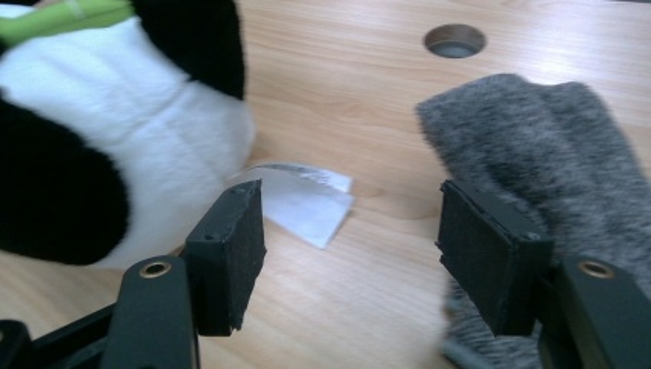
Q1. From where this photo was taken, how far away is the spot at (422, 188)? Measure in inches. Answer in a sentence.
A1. The spot at (422, 188) has a depth from the camera of 7.8 inches.

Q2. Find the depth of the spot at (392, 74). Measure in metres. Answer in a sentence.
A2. The distance from the camera to the spot at (392, 74) is 0.263 metres.

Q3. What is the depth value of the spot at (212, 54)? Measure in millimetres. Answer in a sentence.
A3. The depth of the spot at (212, 54) is 157 millimetres.

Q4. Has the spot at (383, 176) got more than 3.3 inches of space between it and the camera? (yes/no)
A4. yes

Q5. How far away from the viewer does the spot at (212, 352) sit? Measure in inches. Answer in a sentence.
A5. The spot at (212, 352) appears at a camera distance of 6.4 inches.

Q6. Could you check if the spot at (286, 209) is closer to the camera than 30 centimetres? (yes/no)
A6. yes

